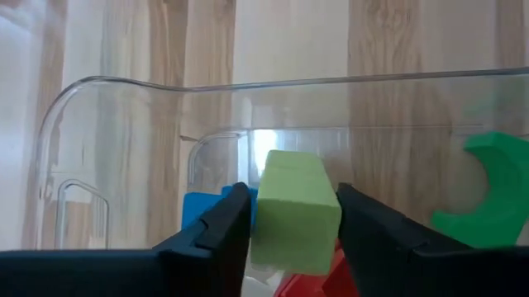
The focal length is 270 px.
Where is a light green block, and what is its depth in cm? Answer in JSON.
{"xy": [295, 209], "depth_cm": 8.8}
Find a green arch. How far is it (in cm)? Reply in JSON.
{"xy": [490, 195], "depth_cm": 15.9}
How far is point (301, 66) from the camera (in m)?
0.196
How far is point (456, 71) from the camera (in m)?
0.171
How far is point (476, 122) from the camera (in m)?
0.167
